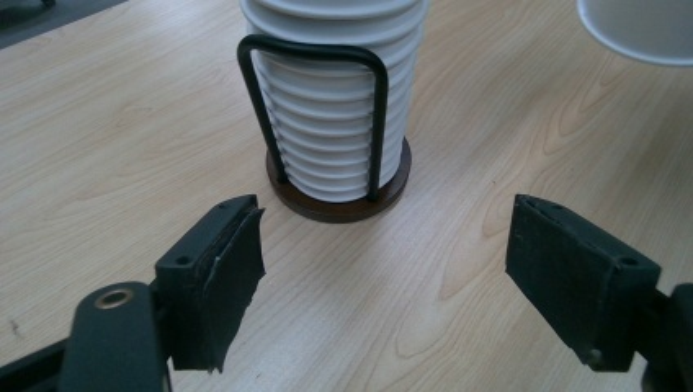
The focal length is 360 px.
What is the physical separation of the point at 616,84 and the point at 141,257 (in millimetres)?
426

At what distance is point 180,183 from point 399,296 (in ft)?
0.581

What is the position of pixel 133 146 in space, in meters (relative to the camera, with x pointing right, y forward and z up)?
(-0.171, 0.283, 0.040)

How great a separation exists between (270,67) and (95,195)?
0.181m

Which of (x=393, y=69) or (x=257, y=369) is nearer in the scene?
(x=393, y=69)

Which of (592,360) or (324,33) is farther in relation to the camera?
(324,33)

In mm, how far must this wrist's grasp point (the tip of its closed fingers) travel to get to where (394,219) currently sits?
135

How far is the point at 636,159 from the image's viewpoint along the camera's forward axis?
278mm

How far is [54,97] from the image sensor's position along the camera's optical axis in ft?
1.034

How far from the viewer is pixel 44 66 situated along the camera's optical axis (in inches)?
13.39

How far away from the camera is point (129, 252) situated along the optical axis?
0.759ft

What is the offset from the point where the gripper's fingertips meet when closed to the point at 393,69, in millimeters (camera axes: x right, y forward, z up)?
(12, 52, 67)

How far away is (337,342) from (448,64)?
10.84 inches

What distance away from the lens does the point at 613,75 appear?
0.336 m

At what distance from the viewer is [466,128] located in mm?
296

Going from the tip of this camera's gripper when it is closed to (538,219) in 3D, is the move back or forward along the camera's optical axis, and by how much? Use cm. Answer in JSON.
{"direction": "back", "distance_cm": 2.7}

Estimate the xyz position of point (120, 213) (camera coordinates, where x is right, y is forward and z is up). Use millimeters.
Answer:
(-160, 248, -12)

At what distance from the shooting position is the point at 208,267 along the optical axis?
7.0 centimetres

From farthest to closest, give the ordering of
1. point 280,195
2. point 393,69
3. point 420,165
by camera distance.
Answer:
point 420,165 → point 280,195 → point 393,69

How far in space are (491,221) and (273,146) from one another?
6.10 inches

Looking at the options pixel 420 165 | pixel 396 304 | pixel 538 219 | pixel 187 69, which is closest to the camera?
pixel 538 219

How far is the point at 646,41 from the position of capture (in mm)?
172

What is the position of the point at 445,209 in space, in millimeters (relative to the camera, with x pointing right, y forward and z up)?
(70, 251, -10)

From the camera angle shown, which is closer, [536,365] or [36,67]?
[536,365]

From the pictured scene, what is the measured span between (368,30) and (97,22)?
0.391m

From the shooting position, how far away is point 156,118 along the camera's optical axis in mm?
301

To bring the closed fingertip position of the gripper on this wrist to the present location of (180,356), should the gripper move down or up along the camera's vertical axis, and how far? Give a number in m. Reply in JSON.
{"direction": "down", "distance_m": 0.025}
